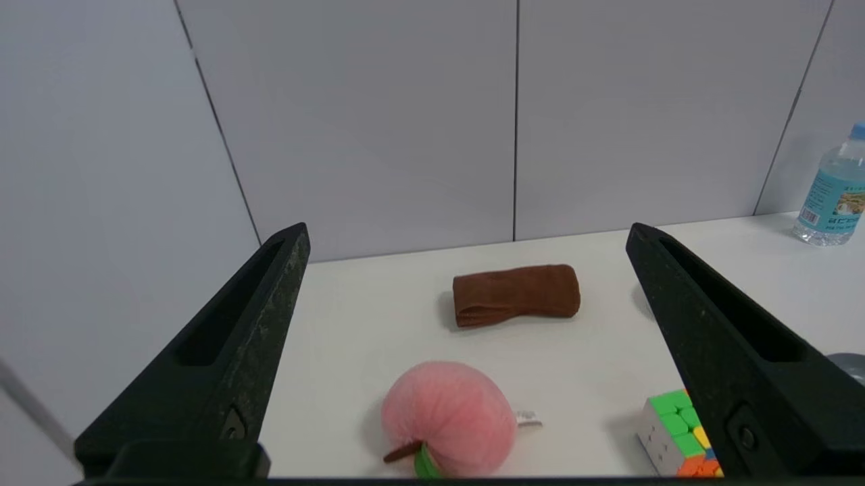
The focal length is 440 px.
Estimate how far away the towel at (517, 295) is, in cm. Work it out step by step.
Actual span ≈ 15.5 cm
Endpoints: (453, 302), (579, 289)
Span in pixels = √((579 - 453)² + (302 - 289)²) = 127 px
Distance from the camera = focal length · actual span / span in pixels = 440 · 15.5 / 127 = 53.7 cm
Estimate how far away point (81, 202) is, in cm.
33.6
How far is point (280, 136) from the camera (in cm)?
59.5
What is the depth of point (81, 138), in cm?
34.3
